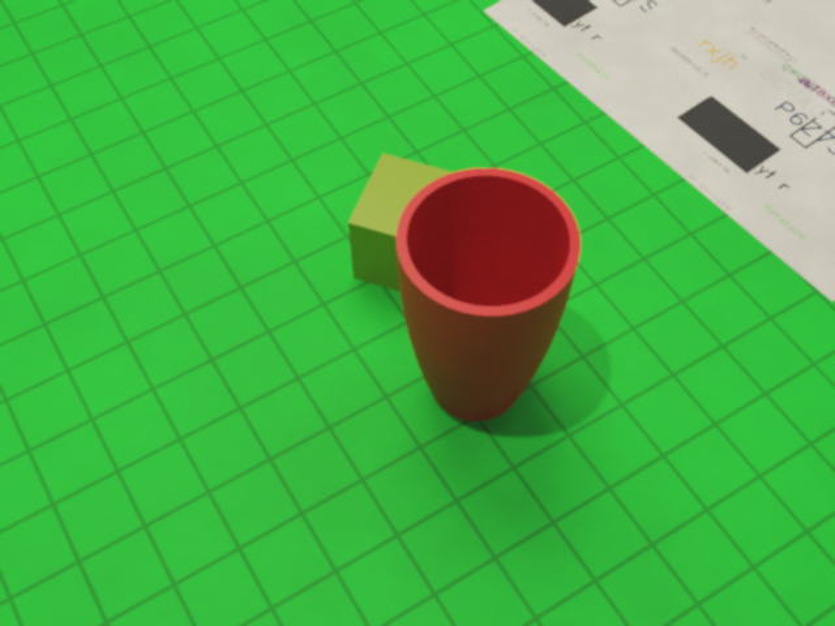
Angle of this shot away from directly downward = 33 degrees
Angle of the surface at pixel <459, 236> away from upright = 4 degrees
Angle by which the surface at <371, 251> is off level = 90 degrees
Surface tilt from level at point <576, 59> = 0 degrees
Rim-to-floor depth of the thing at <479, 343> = 83 mm
